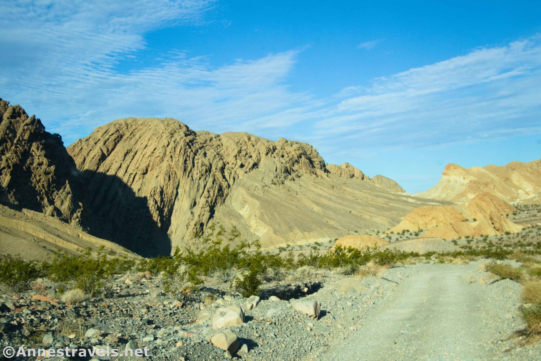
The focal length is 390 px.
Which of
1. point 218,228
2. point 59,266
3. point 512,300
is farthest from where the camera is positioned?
point 218,228

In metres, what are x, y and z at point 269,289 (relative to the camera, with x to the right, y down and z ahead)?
(-0.06, 4.58, 16.31)

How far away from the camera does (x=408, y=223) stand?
6100 cm

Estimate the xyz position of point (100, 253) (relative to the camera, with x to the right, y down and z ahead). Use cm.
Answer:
(-1526, 656, 3488)

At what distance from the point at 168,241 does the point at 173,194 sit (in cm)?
929

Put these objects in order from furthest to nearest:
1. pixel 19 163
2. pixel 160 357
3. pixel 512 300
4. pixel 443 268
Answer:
pixel 19 163 → pixel 443 268 → pixel 512 300 → pixel 160 357

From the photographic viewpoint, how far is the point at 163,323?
10.9 meters

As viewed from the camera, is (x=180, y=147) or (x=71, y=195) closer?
(x=71, y=195)

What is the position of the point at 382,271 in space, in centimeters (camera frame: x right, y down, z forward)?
(693, 563, 2400)

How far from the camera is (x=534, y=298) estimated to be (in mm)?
11023

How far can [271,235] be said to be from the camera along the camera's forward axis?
212ft

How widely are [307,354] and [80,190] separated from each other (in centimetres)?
5620

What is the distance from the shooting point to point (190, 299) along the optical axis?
43.7 ft

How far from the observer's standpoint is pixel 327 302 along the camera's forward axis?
13820 mm

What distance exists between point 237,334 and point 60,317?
4512 mm

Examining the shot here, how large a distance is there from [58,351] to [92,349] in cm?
62

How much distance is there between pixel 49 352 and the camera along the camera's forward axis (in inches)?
290

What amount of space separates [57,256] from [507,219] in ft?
186

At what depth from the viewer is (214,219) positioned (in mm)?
70688

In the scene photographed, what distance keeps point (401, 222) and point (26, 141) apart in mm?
55327

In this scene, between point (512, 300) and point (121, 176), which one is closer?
point (512, 300)

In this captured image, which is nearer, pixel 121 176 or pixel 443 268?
pixel 443 268

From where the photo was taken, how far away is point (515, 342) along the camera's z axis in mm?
8047
